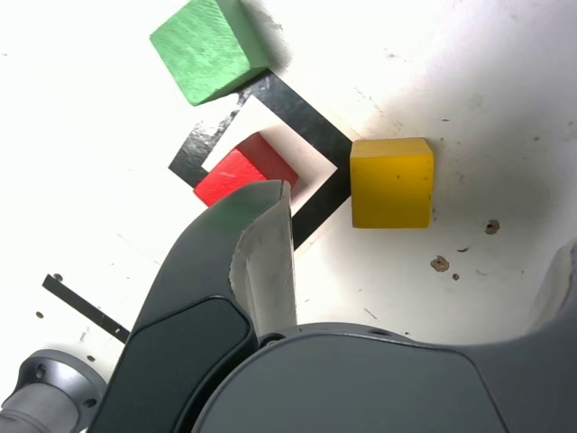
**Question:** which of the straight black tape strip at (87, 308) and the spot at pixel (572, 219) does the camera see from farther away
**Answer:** straight black tape strip at (87, 308)

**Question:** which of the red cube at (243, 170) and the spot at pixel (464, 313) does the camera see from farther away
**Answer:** spot at pixel (464, 313)

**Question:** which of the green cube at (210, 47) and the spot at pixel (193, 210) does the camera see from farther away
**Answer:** spot at pixel (193, 210)

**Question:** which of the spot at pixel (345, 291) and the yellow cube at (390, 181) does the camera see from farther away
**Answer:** spot at pixel (345, 291)

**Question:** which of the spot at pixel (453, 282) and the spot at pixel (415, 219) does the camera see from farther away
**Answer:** spot at pixel (453, 282)

